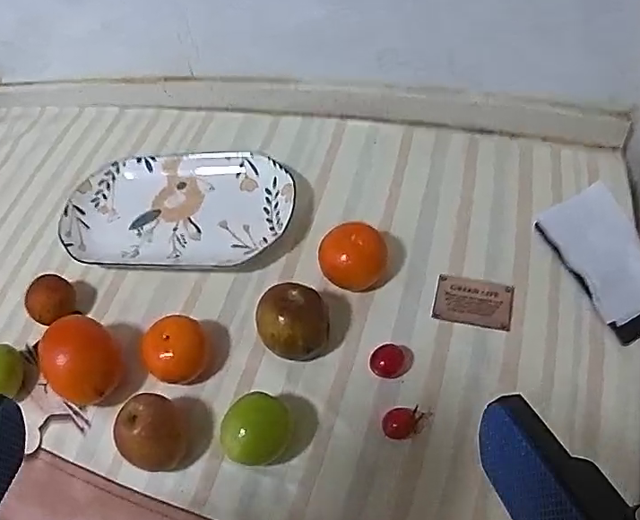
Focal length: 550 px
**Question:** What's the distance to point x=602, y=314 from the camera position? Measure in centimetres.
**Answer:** Looking through the camera, point x=602, y=314 is about 47.2 cm away.

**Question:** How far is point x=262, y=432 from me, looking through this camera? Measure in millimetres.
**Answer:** Looking through the camera, point x=262, y=432 is about 421 mm away.

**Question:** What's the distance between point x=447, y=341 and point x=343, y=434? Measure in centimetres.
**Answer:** A string stretched from point x=447, y=341 to point x=343, y=434 would measure 12.7 cm.

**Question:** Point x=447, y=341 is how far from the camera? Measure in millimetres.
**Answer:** From the viewpoint of this photo, point x=447, y=341 is 496 mm away.

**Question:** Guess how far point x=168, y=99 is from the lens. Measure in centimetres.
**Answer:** Point x=168, y=99 sits 73.3 cm from the camera.

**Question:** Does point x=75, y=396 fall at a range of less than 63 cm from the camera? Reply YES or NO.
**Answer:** YES

